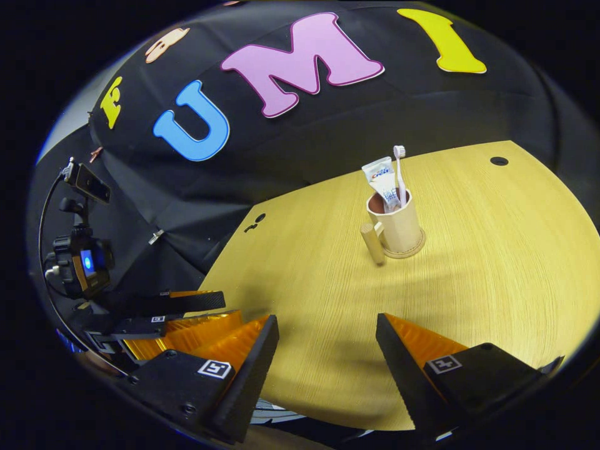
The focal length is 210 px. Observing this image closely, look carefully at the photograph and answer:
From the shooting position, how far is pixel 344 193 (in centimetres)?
57.9

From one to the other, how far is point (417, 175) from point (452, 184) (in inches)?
4.32

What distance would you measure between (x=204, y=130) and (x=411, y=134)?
0.64 meters

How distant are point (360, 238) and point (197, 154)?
2.070 ft

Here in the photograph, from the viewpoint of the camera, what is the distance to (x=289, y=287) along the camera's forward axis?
0.43 meters

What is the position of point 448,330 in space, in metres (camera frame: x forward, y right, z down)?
(0.175, 0.193, 0.158)

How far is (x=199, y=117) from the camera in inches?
19.53

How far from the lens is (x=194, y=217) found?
0.90 metres

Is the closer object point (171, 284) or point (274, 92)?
point (274, 92)

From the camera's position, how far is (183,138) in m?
0.56

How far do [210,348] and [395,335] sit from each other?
11.2 centimetres

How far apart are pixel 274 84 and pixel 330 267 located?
53.8 cm

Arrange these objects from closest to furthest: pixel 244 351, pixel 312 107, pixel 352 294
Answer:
pixel 244 351 < pixel 352 294 < pixel 312 107

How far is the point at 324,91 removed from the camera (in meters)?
0.41

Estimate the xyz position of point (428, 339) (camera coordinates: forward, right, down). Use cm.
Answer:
(8.2, 7.4, 7.6)

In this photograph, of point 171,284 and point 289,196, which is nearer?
point 289,196

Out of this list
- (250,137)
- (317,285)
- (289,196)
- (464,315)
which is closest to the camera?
(464,315)

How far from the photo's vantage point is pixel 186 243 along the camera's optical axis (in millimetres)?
975

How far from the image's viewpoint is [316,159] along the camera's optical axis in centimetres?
60.5

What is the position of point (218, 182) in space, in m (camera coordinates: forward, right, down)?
(0.742, -0.328, -0.191)

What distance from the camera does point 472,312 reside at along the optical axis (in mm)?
169

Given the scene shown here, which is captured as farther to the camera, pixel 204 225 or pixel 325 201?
pixel 204 225

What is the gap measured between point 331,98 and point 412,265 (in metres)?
0.48
